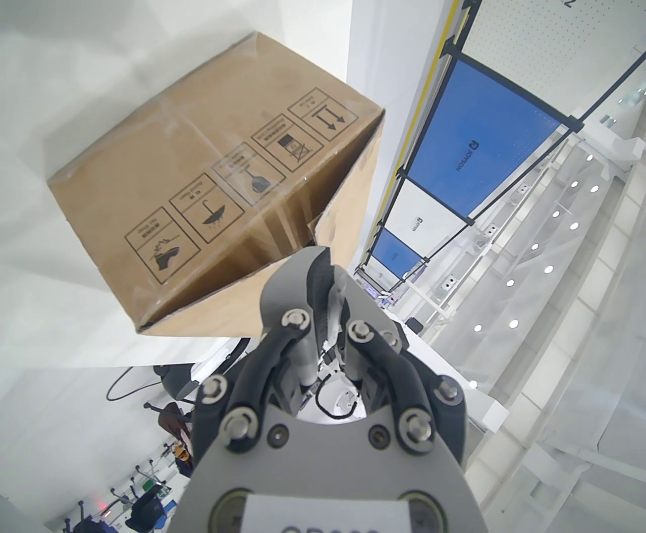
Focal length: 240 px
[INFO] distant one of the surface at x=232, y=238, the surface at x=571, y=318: the surface at x=571, y=318
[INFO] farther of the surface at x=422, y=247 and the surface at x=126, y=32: the surface at x=422, y=247
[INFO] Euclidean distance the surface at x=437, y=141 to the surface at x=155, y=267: 2.843 m
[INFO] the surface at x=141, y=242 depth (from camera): 0.158 m
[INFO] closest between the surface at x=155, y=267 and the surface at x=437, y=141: the surface at x=155, y=267
